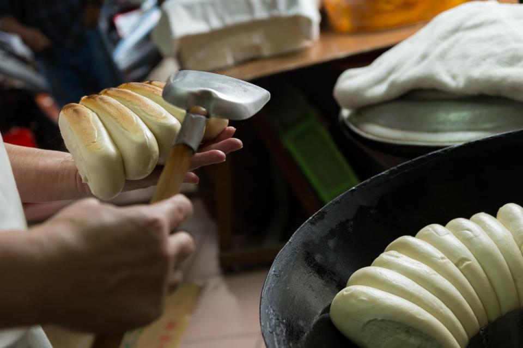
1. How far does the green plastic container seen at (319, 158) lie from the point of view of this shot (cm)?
Roughly 277.2 centimeters from the viewpoint.
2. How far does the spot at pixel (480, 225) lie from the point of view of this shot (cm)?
Roughly 144.2 centimeters from the viewpoint.
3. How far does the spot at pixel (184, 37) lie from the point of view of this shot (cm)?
Roughly 254.5 centimeters from the viewpoint.
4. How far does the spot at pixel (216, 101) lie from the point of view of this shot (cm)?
Roughly 127.7 centimeters from the viewpoint.
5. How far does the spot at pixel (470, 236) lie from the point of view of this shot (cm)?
Roughly 141.6 centimeters from the viewpoint.
